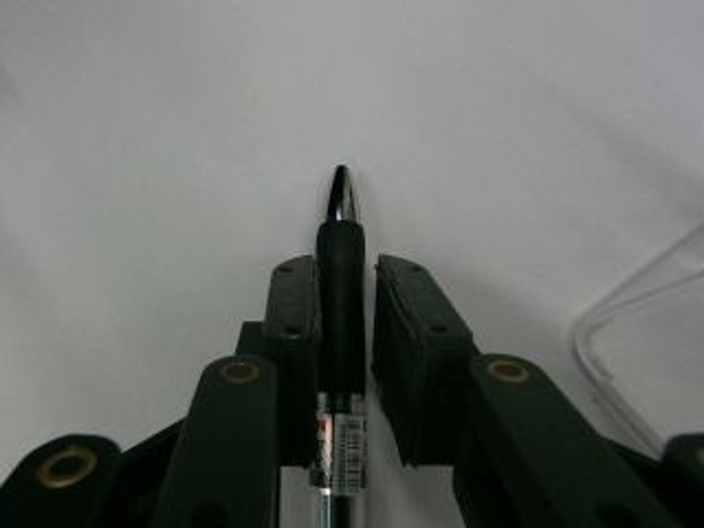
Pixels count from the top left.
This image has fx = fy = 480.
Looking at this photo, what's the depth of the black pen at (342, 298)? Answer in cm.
Its depth is about 9.0 cm.
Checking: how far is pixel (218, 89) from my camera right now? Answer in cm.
About 13.4 cm.
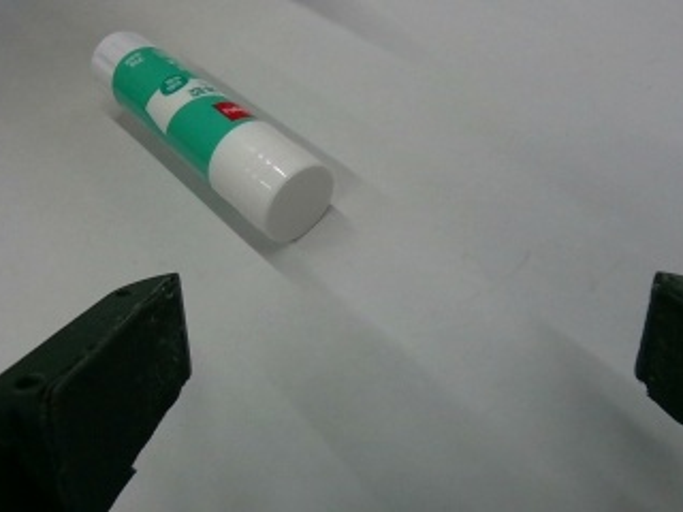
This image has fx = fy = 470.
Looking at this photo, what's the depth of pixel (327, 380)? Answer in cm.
Its depth is about 11.9 cm.
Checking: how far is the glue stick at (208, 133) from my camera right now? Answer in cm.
About 13.4 cm.
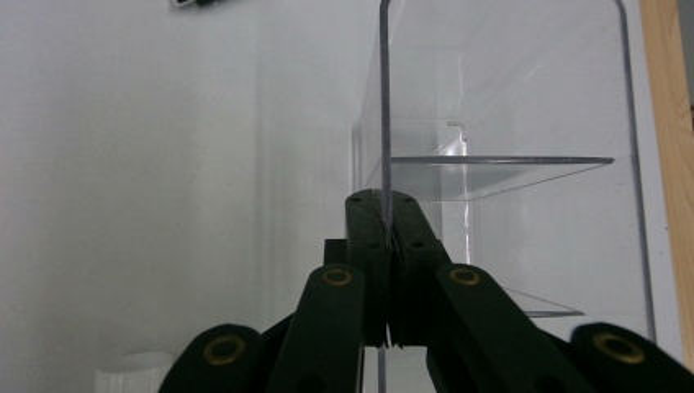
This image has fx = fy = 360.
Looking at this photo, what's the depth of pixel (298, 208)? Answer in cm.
Its depth is about 17.5 cm.
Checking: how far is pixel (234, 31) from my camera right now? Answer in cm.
About 17.5 cm.
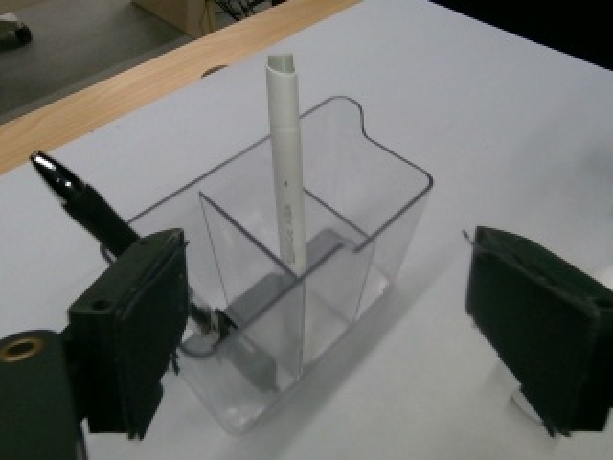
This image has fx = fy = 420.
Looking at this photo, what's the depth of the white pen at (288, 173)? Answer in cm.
Its depth is about 17.6 cm.
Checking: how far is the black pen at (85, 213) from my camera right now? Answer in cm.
About 12.6 cm.
